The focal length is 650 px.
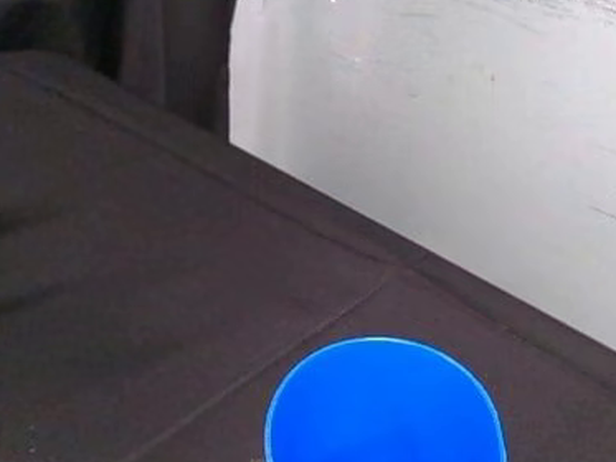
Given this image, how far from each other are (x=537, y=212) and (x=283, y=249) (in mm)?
350

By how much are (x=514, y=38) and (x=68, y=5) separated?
503mm

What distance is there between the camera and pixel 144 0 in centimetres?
81.9

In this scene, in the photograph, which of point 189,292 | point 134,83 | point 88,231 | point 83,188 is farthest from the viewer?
point 134,83

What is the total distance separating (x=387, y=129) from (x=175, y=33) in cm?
28.5

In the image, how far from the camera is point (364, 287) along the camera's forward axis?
0.456 metres

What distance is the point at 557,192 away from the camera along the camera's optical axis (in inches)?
26.95

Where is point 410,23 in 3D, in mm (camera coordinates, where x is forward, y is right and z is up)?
(752, 117, 235)

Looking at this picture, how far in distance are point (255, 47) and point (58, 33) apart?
278mm

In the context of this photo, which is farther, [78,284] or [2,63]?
[2,63]

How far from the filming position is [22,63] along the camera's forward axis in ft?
2.519

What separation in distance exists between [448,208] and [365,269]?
0.357m

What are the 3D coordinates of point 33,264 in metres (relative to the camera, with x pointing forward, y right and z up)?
(0.460, -0.191, -0.024)

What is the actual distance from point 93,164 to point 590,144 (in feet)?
1.554

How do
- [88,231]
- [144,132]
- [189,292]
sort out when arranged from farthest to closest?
1. [144,132]
2. [88,231]
3. [189,292]

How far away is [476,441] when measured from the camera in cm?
16.3

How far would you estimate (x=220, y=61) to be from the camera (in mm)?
813

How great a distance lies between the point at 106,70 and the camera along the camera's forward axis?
0.853m

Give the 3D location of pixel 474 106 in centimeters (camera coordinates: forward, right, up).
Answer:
(72.6, 18.6, 13.8)

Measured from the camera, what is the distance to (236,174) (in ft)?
1.909

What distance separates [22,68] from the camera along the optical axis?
29.68 inches

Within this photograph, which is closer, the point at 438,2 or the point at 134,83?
the point at 438,2

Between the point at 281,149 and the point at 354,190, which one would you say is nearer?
the point at 354,190
